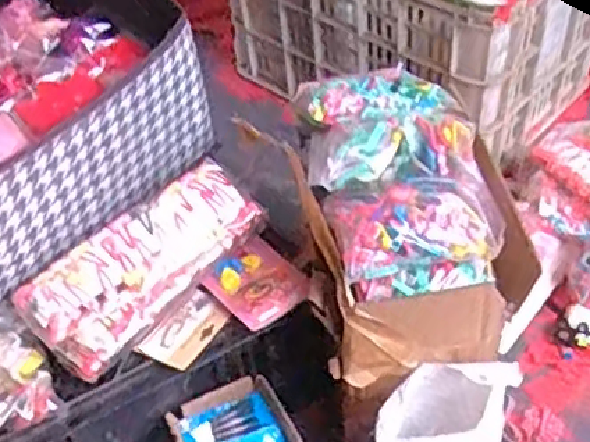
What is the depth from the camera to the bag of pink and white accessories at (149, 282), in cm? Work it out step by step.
Opposite edges: (44, 345), (231, 181)
Real size across the view ≈ 23.0 cm
Apparent size = √((231 − 44)² + (345 − 181)²) = 249 px
Focal length ≈ 790 px
Distance = focal length × real size ÷ apparent size = 790 × 23.0 ÷ 249 = 73.0 cm
